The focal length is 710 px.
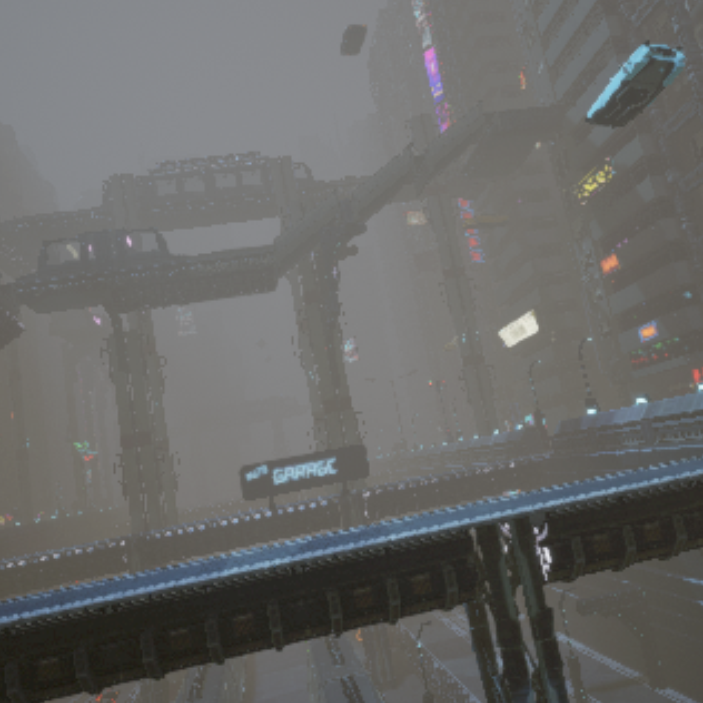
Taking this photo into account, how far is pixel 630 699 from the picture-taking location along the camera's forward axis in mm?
35838

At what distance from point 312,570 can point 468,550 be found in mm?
3572

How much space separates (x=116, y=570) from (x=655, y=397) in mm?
40948

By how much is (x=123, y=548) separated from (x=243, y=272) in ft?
67.8

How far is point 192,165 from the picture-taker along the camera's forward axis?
7370 centimetres

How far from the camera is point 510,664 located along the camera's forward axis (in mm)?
16578

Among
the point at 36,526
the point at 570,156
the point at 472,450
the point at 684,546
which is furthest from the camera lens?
the point at 36,526

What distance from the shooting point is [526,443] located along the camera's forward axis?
53.2 m

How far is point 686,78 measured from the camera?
148 feet

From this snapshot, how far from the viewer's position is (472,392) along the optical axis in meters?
69.5

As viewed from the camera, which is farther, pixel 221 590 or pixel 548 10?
pixel 548 10

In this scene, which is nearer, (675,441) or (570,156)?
(675,441)

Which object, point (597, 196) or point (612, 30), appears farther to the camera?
point (597, 196)

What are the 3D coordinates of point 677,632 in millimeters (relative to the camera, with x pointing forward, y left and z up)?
(34588, -15841, -13527)

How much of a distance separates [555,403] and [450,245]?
66.2 ft

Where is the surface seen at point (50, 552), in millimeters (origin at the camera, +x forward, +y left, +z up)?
(43420, 17810, -11840)

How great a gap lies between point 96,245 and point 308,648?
38433mm

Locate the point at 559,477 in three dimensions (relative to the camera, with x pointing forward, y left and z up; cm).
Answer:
(4512, -1328, -786)

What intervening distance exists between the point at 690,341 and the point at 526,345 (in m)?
32.1

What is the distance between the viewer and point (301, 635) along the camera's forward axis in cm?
1611

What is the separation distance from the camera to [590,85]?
51.3 m

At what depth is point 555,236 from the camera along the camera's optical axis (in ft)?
238

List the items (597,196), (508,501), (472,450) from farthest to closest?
(472,450) > (597,196) > (508,501)
